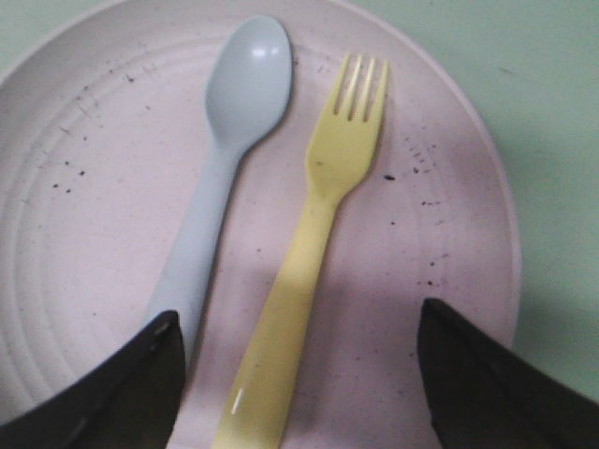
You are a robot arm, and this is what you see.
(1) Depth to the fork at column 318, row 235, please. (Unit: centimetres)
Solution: Looks like 17.2 centimetres.
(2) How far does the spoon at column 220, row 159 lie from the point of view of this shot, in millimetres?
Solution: Roughly 183 millimetres from the viewpoint.
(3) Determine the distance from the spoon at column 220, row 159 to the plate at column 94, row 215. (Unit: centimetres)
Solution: My estimate is 5.4 centimetres.
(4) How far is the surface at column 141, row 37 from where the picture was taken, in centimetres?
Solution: Approximately 19.1 centimetres.
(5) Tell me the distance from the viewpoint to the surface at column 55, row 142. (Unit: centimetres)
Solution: Maybe 18.6 centimetres.
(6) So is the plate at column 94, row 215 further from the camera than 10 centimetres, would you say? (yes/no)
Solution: Yes.
